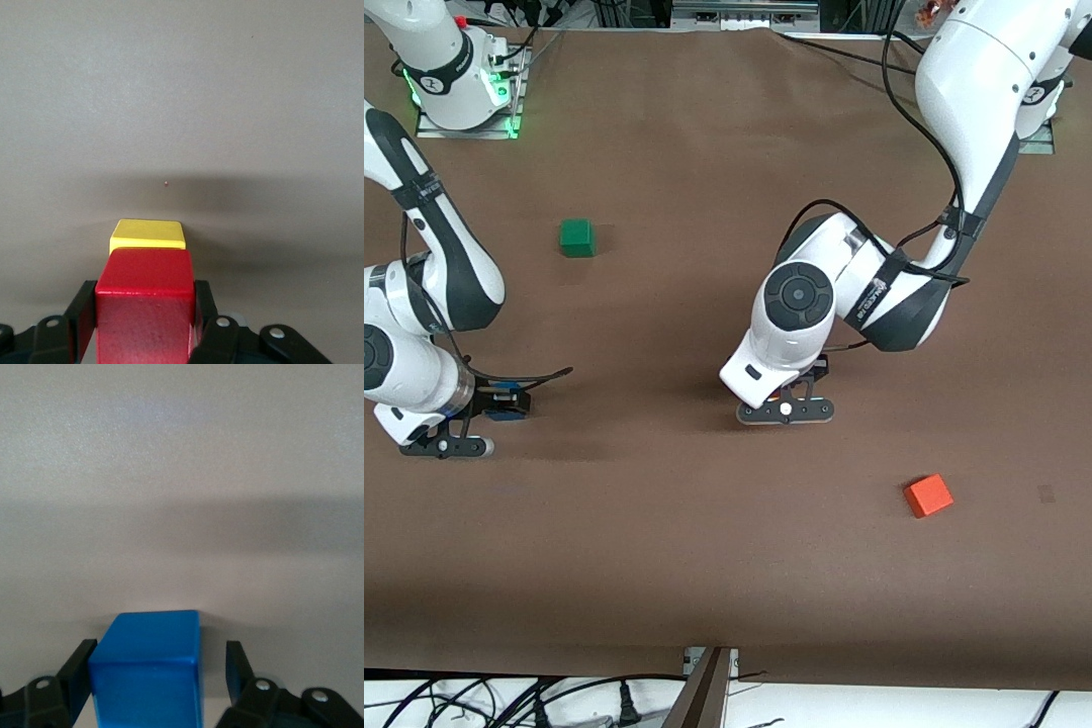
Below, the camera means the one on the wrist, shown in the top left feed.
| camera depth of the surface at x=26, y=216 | 0.23 meters. |
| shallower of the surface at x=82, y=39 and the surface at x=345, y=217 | The surface at x=82, y=39. |
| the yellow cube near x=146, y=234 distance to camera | 0.20 meters. |
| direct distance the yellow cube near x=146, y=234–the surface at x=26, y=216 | 0.11 meters. |
